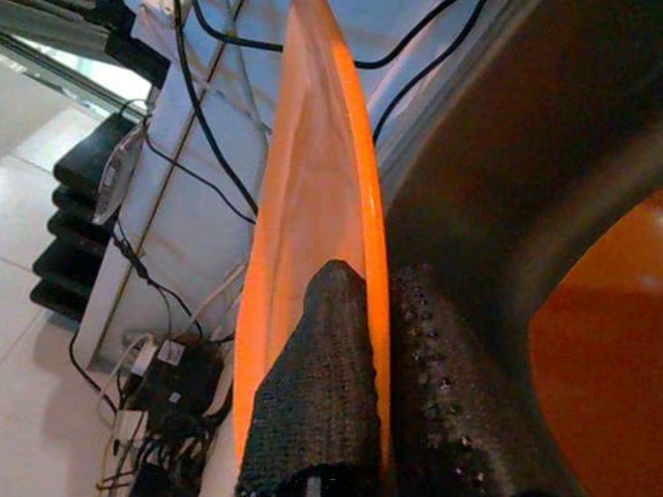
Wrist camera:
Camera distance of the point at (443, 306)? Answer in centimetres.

7.5

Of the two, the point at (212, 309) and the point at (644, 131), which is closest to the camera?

point at (644, 131)

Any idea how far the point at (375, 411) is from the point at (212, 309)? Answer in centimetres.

74.1

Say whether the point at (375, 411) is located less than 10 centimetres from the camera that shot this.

yes

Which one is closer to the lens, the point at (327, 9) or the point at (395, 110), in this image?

point at (327, 9)

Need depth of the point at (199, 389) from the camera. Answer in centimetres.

75.9

